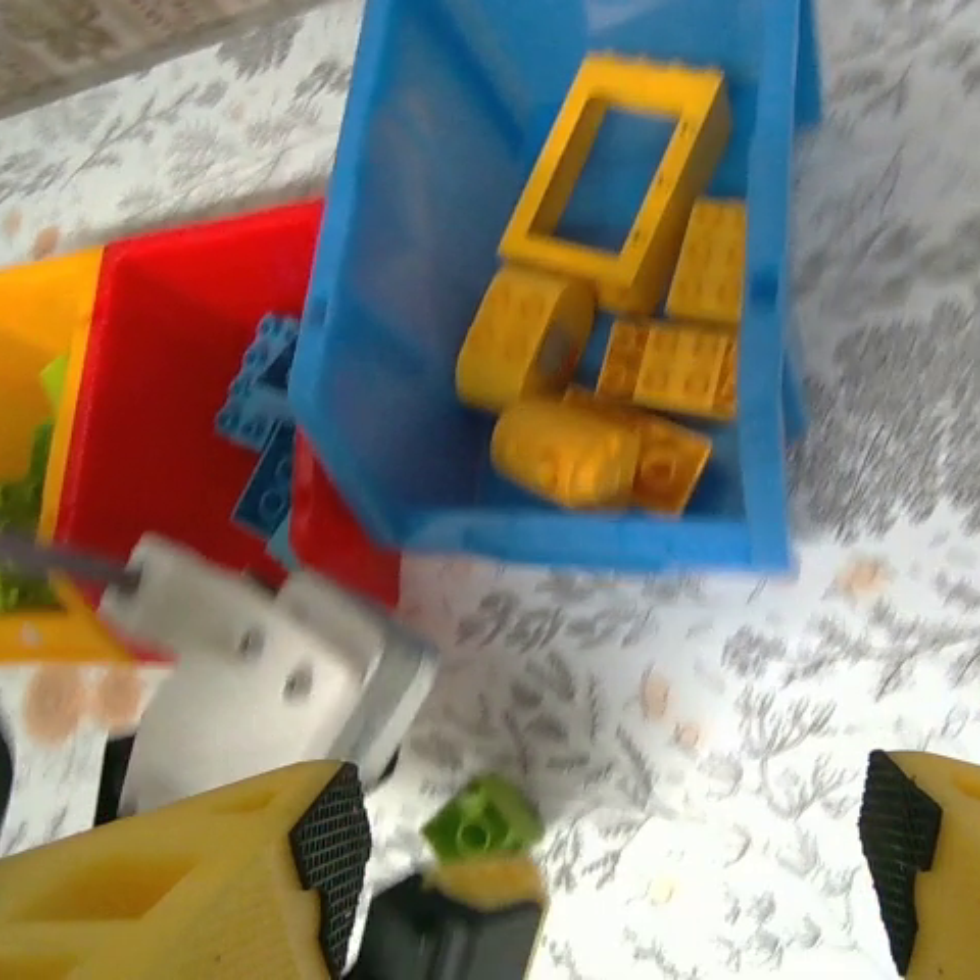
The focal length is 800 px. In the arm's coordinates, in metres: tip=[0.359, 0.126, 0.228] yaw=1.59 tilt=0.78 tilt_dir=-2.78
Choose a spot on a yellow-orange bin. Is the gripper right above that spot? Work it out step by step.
Yellow-orange bin: pixel (15, 317)
Spot straight below the gripper: (792, 746)
Gap right in the picture: about -0.346 m
Gap up in the picture: about 0.201 m
Picture right, in the arm's axes = (cos(yaw), sin(yaw)) = (cos(1.59), sin(1.59)) = (-0.019, 1.000)
Picture up, in the arm's axes = (-sin(yaw), cos(yaw)) = (-1.000, -0.019)
Move = gap right * picture right + gap up * picture up = -0.346 * (-0.019, 1.000) + 0.201 * (-1.000, -0.019) = (-0.194, -0.350) m
New position = tip + move = (0.359, 0.126) + (-0.194, -0.350) = (0.165, -0.224) m
Length of the move = sqrt((-0.194)^2 + (-0.350)^2) = 0.400 m
Lined up (within 0.02 m)? 0.400 >= 0.02, so no
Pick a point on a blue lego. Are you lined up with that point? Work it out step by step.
Blue lego: pixel (264, 501)
Spot straight below the gripper: (792, 746)
Gap right in the picture: about -0.216 m
Gap up in the picture: about 0.105 m
Picture right, in the arm's axes = (cos(yaw), sin(yaw)) = (cos(1.59), sin(1.59)) = (-0.019, 1.000)
Picture up, in the arm's axes = (-sin(yaw), cos(yaw)) = (-1.000, -0.019)
Move = gap right * picture right + gap up * picture up = -0.216 * (-0.019, 1.000) + 0.105 * (-1.000, -0.019) = (-0.101, -0.218) m
New position = tip + move = (0.359, 0.126) + (-0.101, -0.218) = (0.258, -0.092) m
Length of the move = sqrt((-0.101)^2 + (-0.218)^2) = 0.240 m
Lined up (within 0.02 m)? 0.240 >= 0.02, so no
